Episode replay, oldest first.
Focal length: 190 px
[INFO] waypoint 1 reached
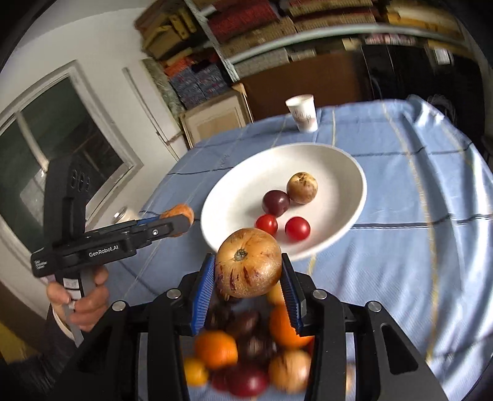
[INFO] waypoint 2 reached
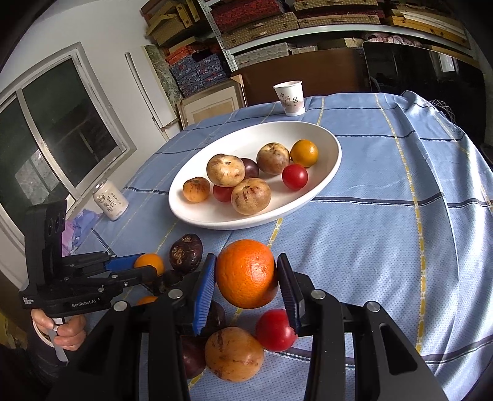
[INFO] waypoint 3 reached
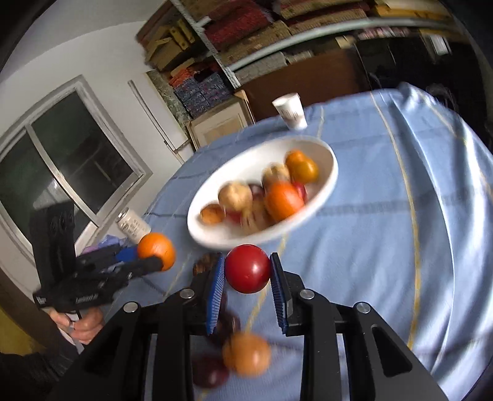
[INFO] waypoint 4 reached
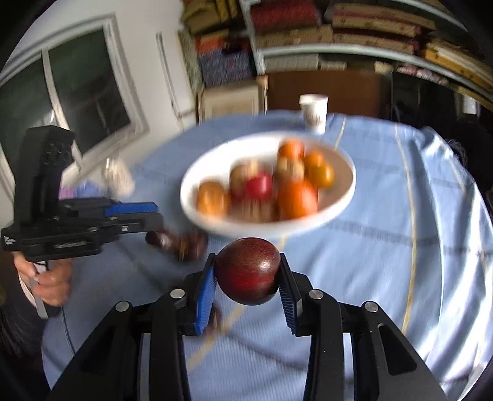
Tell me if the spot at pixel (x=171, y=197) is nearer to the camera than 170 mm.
nope

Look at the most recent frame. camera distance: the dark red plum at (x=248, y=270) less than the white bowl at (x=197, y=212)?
yep

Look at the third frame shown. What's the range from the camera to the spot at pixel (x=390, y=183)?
about 196 mm

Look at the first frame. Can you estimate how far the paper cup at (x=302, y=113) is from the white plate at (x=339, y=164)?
about 209 mm

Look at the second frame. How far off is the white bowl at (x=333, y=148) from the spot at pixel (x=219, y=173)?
about 151 mm

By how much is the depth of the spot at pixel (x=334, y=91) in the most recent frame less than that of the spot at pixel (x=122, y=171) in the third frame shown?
326 mm

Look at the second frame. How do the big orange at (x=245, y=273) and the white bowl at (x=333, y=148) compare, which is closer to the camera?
the big orange

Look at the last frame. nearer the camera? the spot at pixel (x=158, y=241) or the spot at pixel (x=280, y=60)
the spot at pixel (x=158, y=241)

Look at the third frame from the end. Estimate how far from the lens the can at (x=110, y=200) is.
about 347 mm

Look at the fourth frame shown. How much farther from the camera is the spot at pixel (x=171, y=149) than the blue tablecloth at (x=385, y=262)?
about 381 mm

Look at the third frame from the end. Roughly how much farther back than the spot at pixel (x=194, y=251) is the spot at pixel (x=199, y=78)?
about 1104 mm

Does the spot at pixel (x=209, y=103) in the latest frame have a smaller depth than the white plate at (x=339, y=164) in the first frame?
nope

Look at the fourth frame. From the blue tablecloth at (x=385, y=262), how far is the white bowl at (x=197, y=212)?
about 226 mm

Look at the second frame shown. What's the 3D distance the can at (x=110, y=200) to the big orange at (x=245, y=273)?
about 401 mm

